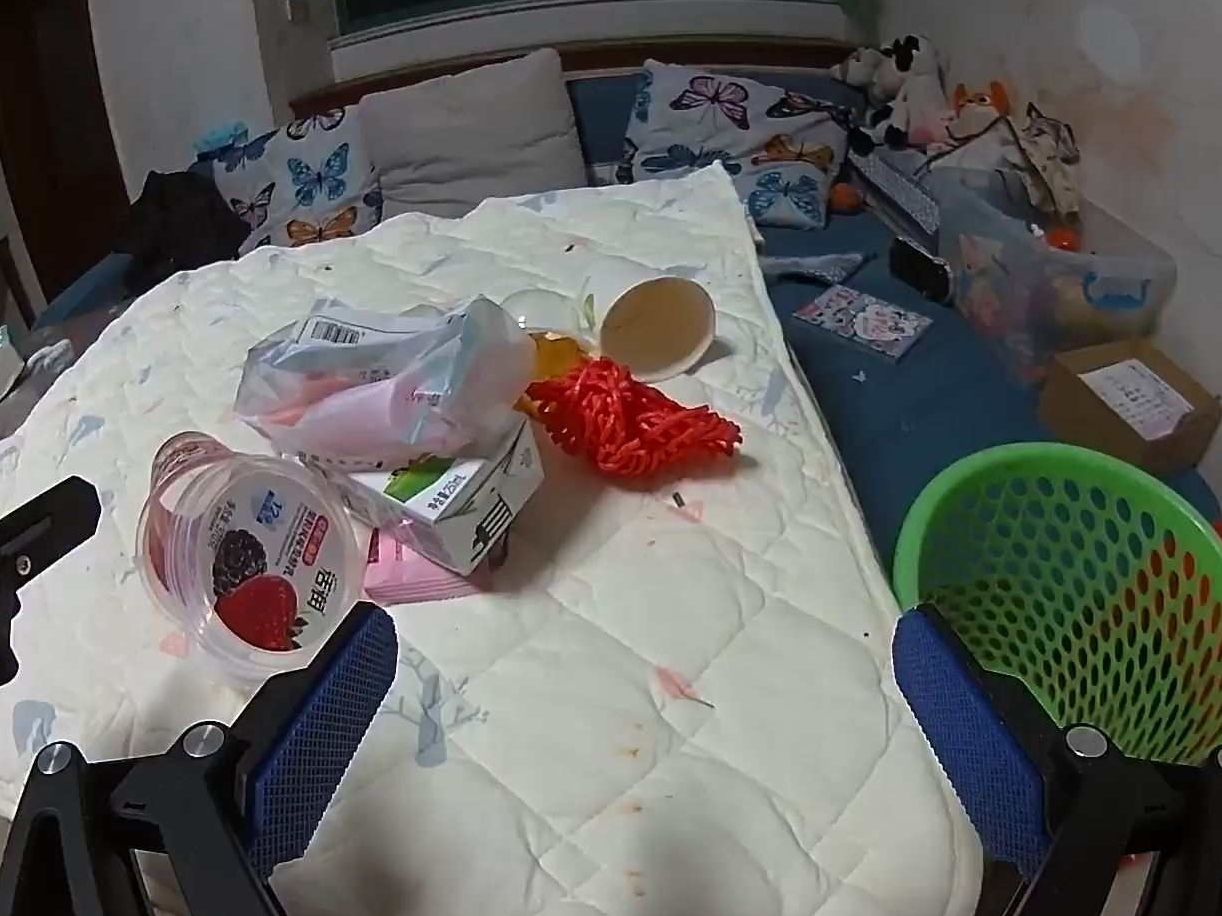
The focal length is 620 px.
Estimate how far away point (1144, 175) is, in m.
0.735
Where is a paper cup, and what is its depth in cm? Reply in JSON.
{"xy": [647, 320], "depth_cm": 36.2}
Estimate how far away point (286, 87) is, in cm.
164.7
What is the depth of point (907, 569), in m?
0.298
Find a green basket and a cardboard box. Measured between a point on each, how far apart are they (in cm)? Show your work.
Green basket: at (1064, 564), depth ≈ 38.8 cm
Cardboard box: at (447, 509), depth ≈ 22.8 cm
Gap across the image ≈ 40.6 cm
Depth gap = 38.8 - 22.8 = 16.0 cm
Straight-line distance = sqrt(gap across the image^2 + depth gap^2) = sqrt(40.6^2 + 16.0^2) = 43.6 cm
